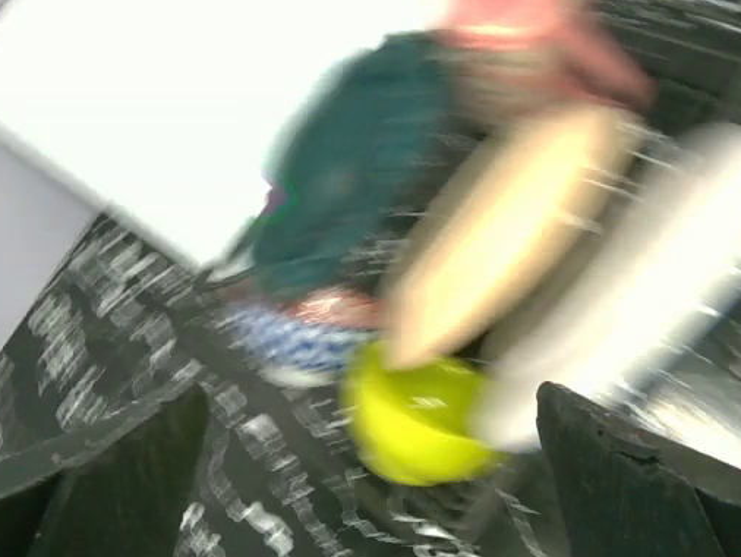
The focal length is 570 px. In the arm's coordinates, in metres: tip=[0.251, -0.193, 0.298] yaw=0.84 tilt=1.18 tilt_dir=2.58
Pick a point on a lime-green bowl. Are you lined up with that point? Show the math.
Lime-green bowl: pixel (409, 414)
Where the gripper would land if lowered straight down: (529, 451)
Error right in the image ≈ -0.047 m
Error up in the image ≈ 0.015 m
Image right, in the arm's axes = (cos(yaw), sin(yaw)) = (cos(0.84), sin(0.84)) = (0.667, 0.745)
Image up, in the arm's axes = (-sin(yaw), cos(yaw)) = (-0.745, 0.667)
Move = error right × image right + error up × image up = -0.047 × (0.667, 0.745) + 0.015 × (-0.745, 0.667) = (-0.043, -0.025) m
Goal = tip + move = (0.251, -0.193) + (-0.043, -0.025) = (0.208, -0.218) m
Length of the move = √((-0.043)² + (-0.025)²) = 0.050 m
Lined up (within 0.02 m)? 0.050 ≥ 0.02, so no
